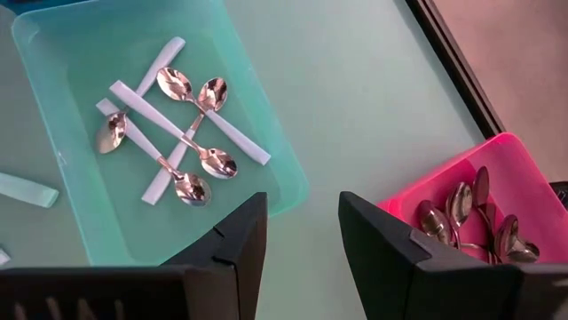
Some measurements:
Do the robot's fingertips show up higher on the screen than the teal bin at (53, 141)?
No.
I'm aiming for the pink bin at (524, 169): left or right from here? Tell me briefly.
Right, that's it.
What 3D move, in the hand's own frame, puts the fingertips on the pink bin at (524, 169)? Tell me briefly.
Move 27.5 centimeters right, 7.4 centimeters down and 21.8 centimeters forward.
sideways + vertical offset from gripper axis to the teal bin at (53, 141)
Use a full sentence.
It's 24.8 centimeters left and 3.2 centimeters down in the gripper's frame.
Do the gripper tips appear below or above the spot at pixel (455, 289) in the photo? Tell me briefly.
The gripper tips appear above the spot at pixel (455, 289) in the photo.
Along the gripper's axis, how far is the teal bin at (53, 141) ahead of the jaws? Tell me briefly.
That'd be 19.0 centimeters.
